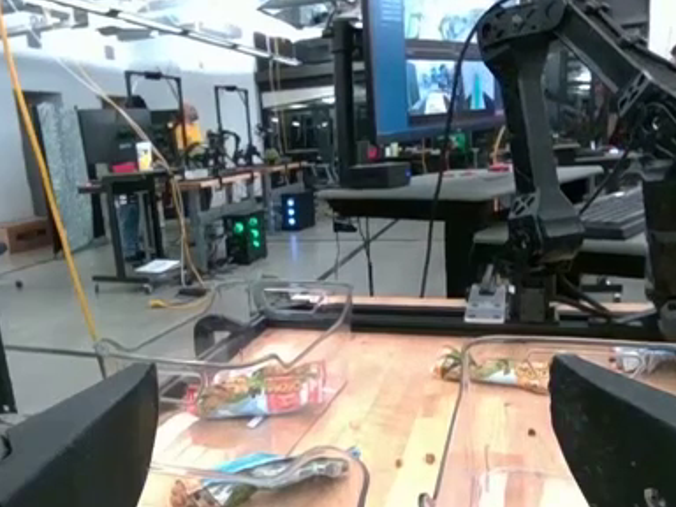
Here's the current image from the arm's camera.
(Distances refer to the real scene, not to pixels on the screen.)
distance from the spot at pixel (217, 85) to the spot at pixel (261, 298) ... 4.6 m
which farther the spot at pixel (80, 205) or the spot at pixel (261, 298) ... the spot at pixel (80, 205)
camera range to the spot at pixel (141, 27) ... 4.9 m
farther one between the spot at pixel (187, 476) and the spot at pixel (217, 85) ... the spot at pixel (217, 85)
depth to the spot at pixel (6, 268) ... 4.8 m
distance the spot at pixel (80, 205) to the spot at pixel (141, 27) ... 1.6 m
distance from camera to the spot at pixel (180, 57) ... 5.1 m
